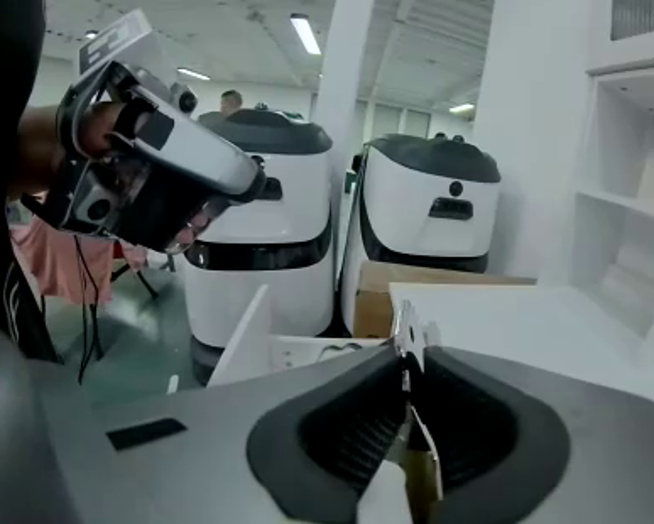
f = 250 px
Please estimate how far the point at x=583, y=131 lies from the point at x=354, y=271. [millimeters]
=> 898
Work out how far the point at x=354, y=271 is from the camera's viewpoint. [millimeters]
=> 1041
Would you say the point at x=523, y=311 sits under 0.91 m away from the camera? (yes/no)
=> Yes.
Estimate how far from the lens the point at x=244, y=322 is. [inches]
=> 16
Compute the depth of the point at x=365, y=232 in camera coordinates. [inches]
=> 37
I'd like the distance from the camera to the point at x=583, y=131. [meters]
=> 0.30
